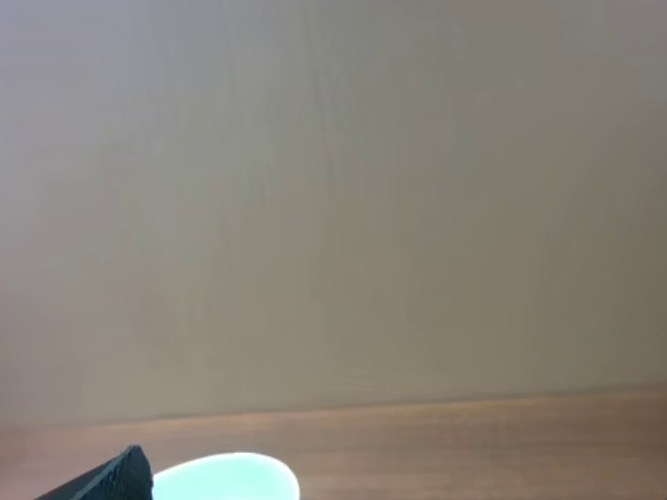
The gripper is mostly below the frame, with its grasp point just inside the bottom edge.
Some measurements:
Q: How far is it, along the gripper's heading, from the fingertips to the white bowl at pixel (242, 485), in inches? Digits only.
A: 10.5
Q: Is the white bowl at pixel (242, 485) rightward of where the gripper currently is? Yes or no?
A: no
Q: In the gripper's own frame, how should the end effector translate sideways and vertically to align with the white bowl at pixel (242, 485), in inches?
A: left by 5.8, down by 10.6
